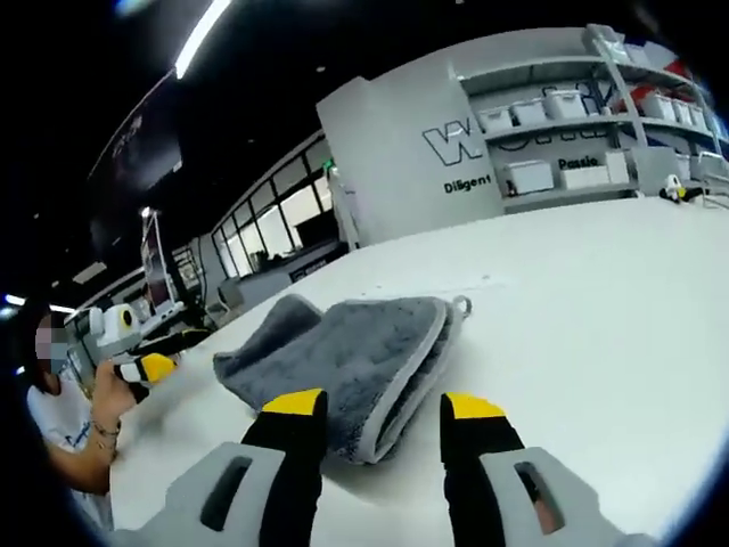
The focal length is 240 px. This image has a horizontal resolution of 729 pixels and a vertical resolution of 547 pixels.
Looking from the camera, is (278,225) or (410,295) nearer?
(410,295)

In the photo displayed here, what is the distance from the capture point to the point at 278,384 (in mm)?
183

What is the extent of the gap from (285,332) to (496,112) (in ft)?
7.09

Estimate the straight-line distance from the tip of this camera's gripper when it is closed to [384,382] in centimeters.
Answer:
0.8

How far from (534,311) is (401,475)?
0.20 m

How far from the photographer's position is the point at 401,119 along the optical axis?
222.0 cm

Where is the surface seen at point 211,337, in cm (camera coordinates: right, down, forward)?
(-48.7, 15.6, 57.2)

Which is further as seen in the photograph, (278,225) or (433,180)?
(278,225)

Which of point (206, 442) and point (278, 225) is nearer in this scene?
point (206, 442)

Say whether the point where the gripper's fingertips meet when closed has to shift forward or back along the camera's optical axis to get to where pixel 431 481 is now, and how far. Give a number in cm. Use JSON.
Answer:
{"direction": "back", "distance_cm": 2.8}

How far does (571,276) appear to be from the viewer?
0.789ft

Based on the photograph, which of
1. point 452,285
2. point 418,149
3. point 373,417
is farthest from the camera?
point 418,149

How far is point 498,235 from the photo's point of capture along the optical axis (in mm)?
558

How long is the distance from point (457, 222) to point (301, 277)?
1735mm

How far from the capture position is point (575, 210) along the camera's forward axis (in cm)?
54.0

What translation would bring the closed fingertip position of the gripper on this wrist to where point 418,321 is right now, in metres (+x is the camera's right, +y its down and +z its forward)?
(0.019, -0.027, 0.053)

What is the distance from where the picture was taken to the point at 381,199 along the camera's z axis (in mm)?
2707

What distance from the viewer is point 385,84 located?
2.09 m

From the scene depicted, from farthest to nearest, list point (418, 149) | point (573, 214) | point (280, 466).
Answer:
point (418, 149)
point (573, 214)
point (280, 466)

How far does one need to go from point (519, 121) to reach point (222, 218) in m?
6.58

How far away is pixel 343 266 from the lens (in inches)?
35.02

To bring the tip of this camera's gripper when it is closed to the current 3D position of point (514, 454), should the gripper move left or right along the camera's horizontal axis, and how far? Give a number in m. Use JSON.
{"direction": "right", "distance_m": 0.037}

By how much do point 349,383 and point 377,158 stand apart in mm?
2803

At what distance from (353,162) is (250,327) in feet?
8.58

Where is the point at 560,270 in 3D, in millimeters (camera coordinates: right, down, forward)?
(254, -19, 266)

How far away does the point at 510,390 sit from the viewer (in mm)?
141

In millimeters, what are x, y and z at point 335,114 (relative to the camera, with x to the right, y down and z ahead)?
(-523, -2085, 2397)
